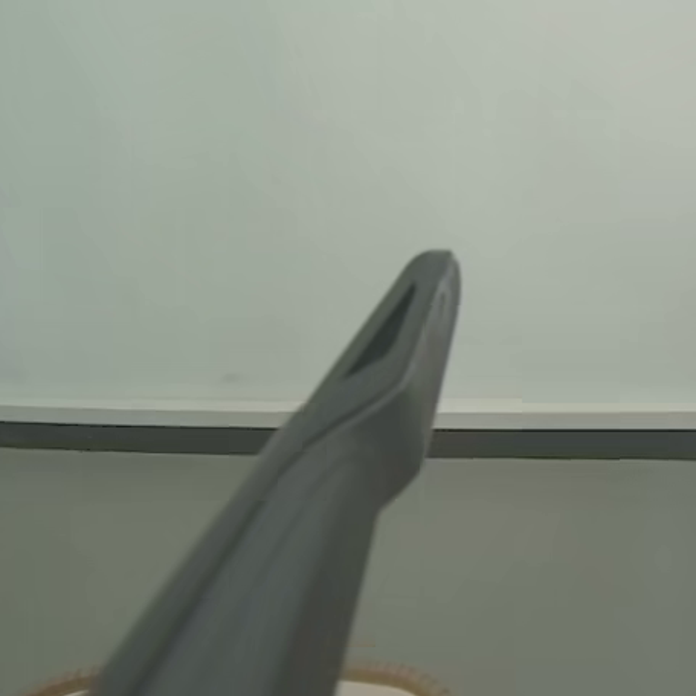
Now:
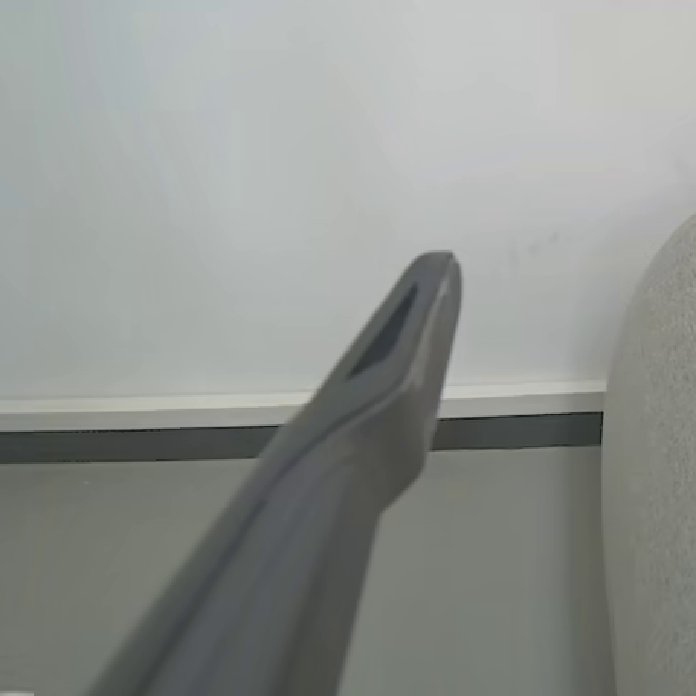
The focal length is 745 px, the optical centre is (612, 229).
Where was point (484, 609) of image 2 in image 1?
[686, 594]
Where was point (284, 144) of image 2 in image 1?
[526, 195]
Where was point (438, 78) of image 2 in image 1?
[651, 139]
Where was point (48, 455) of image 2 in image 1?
hidden
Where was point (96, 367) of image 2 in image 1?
hidden
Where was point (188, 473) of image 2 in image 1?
[432, 469]
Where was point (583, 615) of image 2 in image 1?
out of view
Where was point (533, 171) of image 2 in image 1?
out of view
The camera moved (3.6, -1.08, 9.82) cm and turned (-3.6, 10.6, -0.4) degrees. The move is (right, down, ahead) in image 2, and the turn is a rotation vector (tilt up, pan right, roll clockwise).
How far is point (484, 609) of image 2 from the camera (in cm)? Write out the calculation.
Same point in image 1: (686, 594)
Lens distortion: small
Without the rotation = (686, 594) rotated by (3.6, -10.6, 0.4) degrees = (545, 537)
Disparity in y = 537 - 609 = -72 px
Pixels from centre = 537 - 229 = 308 px
Depth = (focal length * move down - pixels from centre * move ahead) / disparity = (745 * (-1.08) - 308 * 9.82) / (-72) = (-804.6 - 3024.56) / (-72) = -3829.16 / (-72) = 53.2 cm
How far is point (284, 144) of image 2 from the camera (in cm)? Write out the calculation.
Same point in image 1: (526, 195)
Lens distortion: small
Without the rotation = (526, 195) rotated by (3.6, -10.6, 0.4) degrees = (381, 144)
Disparity in x = 381 - 284 = 97 px
Pixels from centre = 381 - 612 = -231 px
Depth = (focal length * move right - pixels from centre * move ahead) / disparity = (745 * 3.6 - (-231) * 9.82) / 97 = (2682 - (-2268.42)) / 97 = 4950.42 / 97 = 51.0 cm
